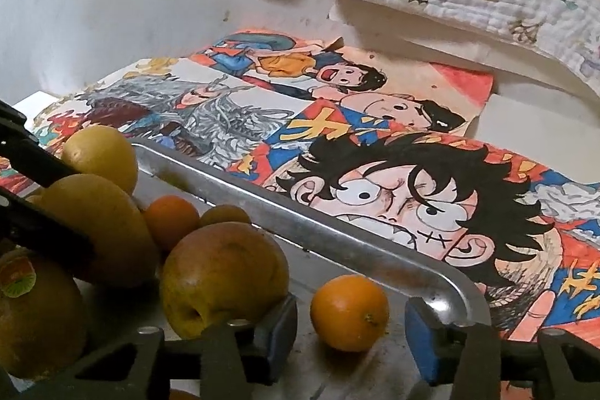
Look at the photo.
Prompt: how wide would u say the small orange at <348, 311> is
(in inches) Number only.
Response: 1.3

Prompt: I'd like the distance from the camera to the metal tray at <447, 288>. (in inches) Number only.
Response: 7.8

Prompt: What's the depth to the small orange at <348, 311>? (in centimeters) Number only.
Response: 16.1

